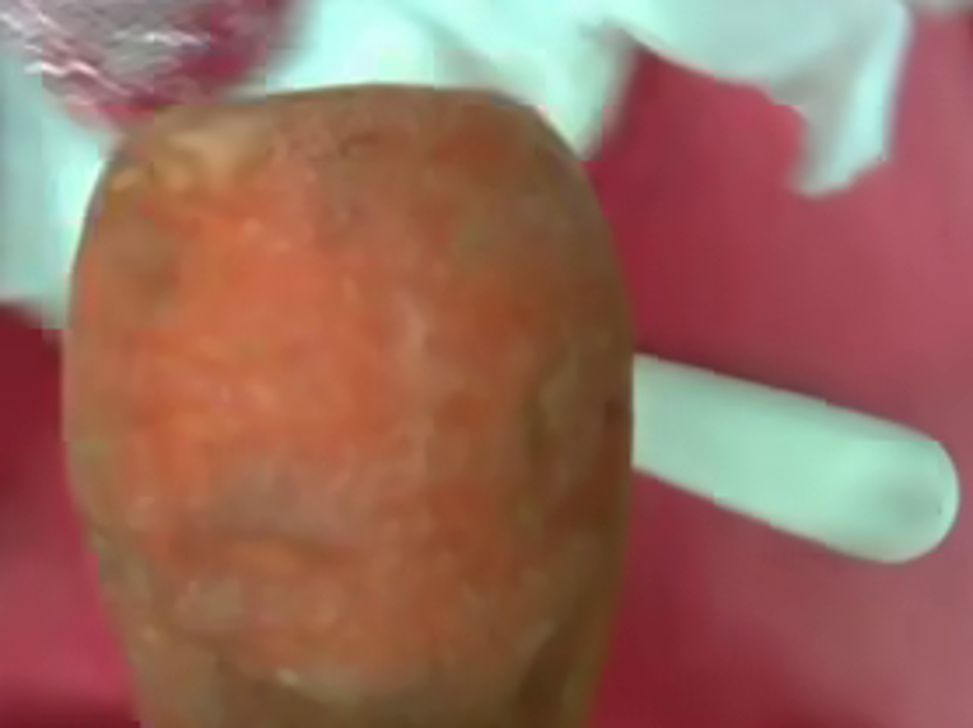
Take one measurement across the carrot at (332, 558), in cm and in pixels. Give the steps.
Physical size ≈ 3.3 cm
Endpoints: (96, 558), (621, 558)
Size in pixels = 621 − 96 = 525 px
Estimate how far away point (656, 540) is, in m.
0.182
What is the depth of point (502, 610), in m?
0.066
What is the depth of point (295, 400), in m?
0.062
